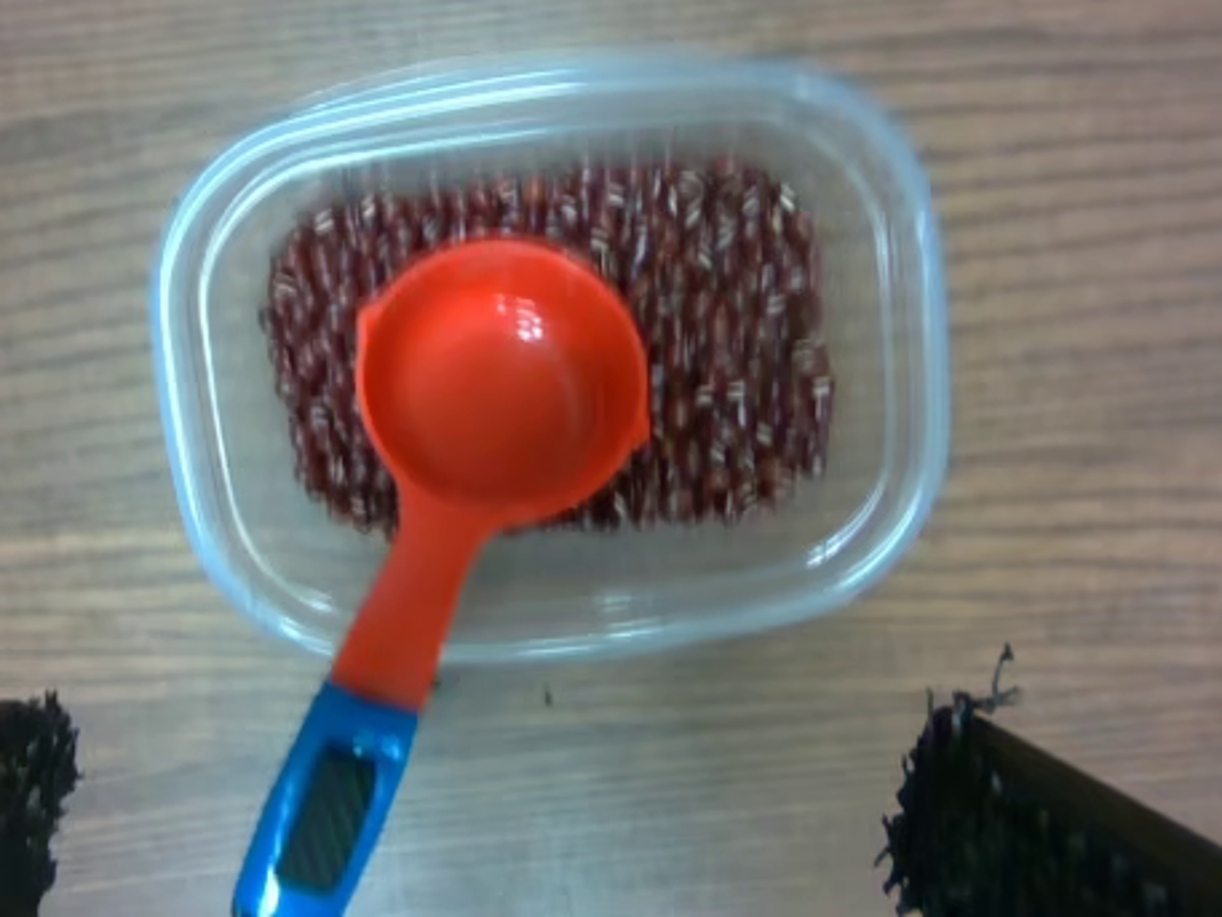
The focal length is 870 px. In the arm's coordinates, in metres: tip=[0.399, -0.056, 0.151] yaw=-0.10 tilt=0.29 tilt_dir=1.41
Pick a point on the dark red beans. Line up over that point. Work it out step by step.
Dark red beans: pixel (731, 306)
Going straight down, the gripper lands at: (490, 541)
Error right in the picture: about 0.057 m
Error up in the picture: about 0.049 m
Picture right, in the arm's axes = (cos(yaw), sin(yaw)) = (cos(-0.10), sin(-0.10)) = (0.995, -0.100)
Picture up, in the arm's axes = (-sin(yaw), cos(yaw)) = (0.100, 0.995)
Move = error right * picture right + error up * picture up = 0.057 * (0.995, -0.100) + 0.049 * (0.100, 0.995) = (0.062, 0.043) m
Goal = tip + move = (0.399, -0.056) + (0.062, 0.043) = (0.461, -0.013) m
Distance to move = sqrt(0.062^2 + 0.043^2) = 0.075 m
Lined up before moving (within 0.02 m)? 0.075 >= 0.02, so no
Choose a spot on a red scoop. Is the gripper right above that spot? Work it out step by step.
Red scoop: pixel (498, 397)
Going straight down, the gripper lands at: (490, 541)
Error right in the picture: about 0.002 m
Error up in the picture: about 0.028 m
Picture right, in the arm's axes = (cos(yaw), sin(yaw)) = (cos(-0.10), sin(-0.10)) = (0.995, -0.100)
Picture up, in the arm's axes = (-sin(yaw), cos(yaw)) = (0.100, 0.995)
Move = error right * picture right + error up * picture up = 0.002 * (0.995, -0.100) + 0.028 * (0.100, 0.995) = (0.005, 0.028) m
Goal = tip + move = (0.399, -0.056) + (0.005, 0.028) = (0.404, -0.028) m
Distance to move = sqrt(0.005^2 + 0.028^2) = 0.028 m
Lined up (within 0.02 m)? 0.028 >= 0.02, so no
